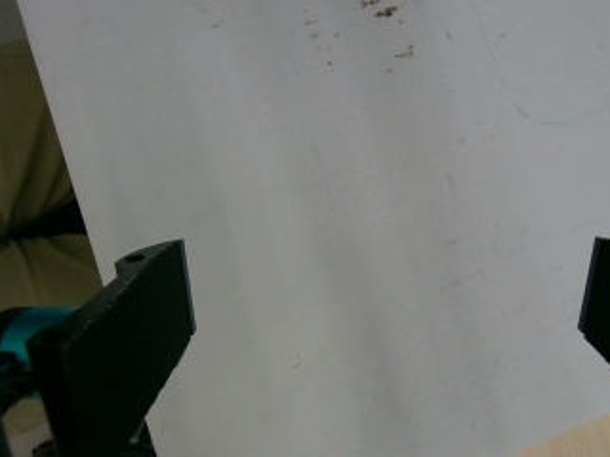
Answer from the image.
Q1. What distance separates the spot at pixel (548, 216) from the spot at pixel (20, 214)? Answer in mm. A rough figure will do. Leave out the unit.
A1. 504

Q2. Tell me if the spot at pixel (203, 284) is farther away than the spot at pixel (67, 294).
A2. Nope.

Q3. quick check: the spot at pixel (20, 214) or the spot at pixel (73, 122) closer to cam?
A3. spot at pixel (73, 122)

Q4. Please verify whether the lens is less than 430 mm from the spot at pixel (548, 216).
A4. Yep.

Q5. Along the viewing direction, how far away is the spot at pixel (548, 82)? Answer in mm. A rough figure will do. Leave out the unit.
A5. 280

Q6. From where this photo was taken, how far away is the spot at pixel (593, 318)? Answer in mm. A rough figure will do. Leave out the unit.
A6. 88

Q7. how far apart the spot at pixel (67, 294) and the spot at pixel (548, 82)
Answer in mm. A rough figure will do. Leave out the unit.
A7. 445

